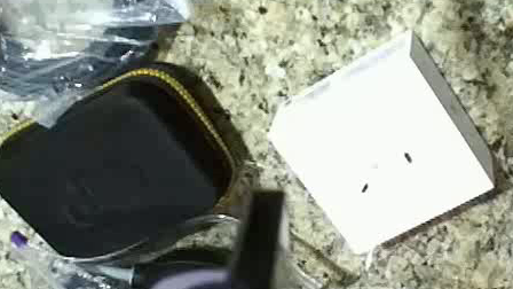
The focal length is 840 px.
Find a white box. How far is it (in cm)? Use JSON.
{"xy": [377, 142], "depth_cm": 49.6}
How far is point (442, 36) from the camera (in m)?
0.51
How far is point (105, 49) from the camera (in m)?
0.51
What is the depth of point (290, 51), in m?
0.52
